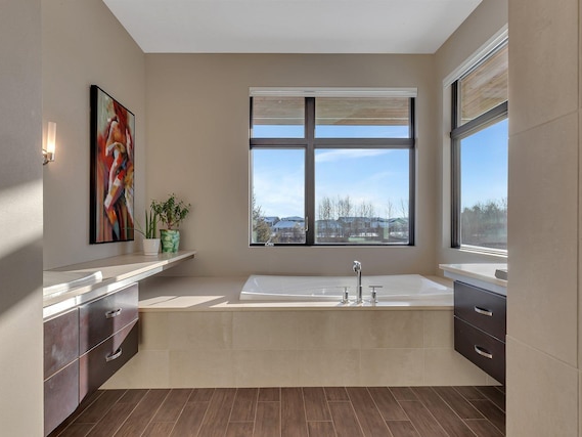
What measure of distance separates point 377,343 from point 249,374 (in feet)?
2.80

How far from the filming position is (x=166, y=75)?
3379 millimetres

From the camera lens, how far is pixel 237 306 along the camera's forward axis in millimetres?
2246

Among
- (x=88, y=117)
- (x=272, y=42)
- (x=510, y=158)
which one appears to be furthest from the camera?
(x=272, y=42)

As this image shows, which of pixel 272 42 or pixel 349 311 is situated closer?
pixel 349 311

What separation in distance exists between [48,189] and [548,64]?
7.40 ft

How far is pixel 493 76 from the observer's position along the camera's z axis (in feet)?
8.74

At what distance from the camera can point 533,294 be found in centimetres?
55

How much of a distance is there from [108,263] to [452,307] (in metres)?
2.28

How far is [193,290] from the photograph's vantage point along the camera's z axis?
278cm

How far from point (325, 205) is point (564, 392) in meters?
3.13

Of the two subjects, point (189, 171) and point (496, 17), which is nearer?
point (496, 17)

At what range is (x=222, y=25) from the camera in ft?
9.49

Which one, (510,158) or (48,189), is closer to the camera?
(510,158)

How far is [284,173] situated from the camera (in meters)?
3.58

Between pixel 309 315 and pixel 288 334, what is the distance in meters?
0.18

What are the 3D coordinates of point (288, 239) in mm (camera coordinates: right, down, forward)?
(-23, 222, 3562)

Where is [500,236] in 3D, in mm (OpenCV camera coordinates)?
(1508, 133, 2535)

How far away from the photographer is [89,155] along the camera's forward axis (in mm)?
2336

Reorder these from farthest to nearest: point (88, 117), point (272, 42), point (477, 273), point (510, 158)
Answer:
point (272, 42) → point (88, 117) → point (477, 273) → point (510, 158)

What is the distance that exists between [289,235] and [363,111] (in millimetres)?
1491

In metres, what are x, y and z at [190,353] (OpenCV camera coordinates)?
(-0.65, 0.87, 2.20)

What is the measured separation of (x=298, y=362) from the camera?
2.22m
